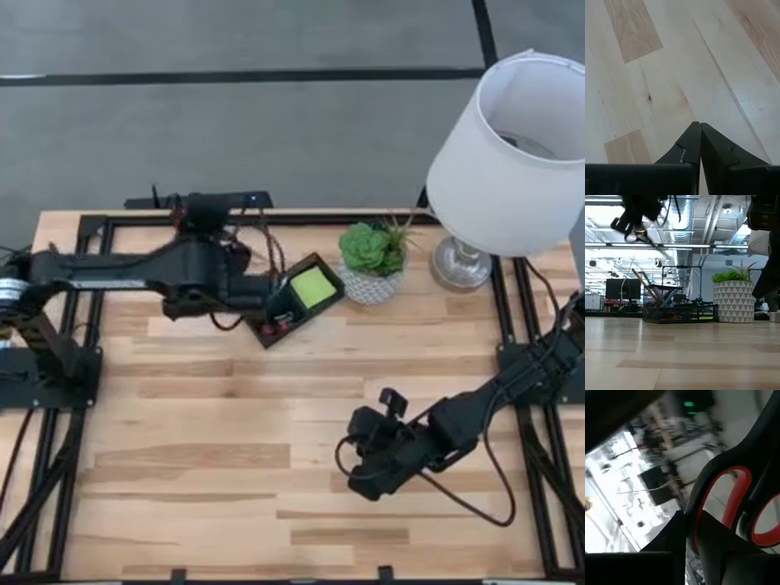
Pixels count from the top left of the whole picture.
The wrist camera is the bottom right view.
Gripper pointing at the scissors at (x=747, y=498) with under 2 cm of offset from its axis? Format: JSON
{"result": false}
